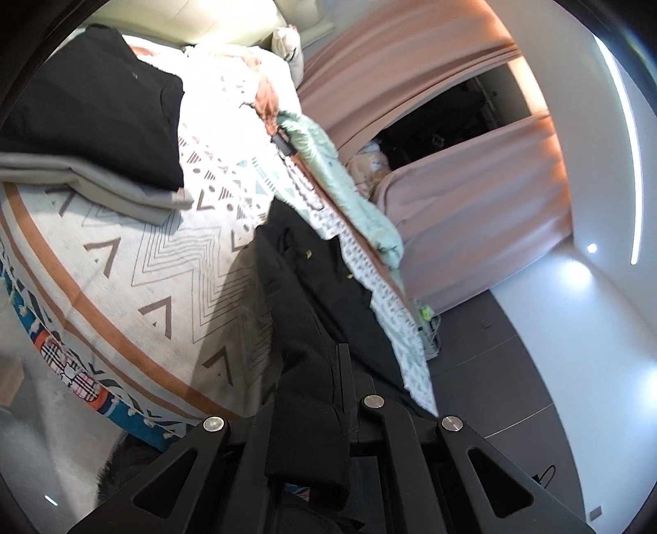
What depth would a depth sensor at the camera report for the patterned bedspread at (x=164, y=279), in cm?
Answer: 22.3 centimetres
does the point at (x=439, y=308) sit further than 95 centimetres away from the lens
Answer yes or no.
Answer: Yes
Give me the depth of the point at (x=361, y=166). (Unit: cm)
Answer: 160.9 centimetres
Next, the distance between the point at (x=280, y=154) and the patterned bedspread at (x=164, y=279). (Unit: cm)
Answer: 74.2 centimetres
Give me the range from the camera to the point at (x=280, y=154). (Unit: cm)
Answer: 80.5 centimetres
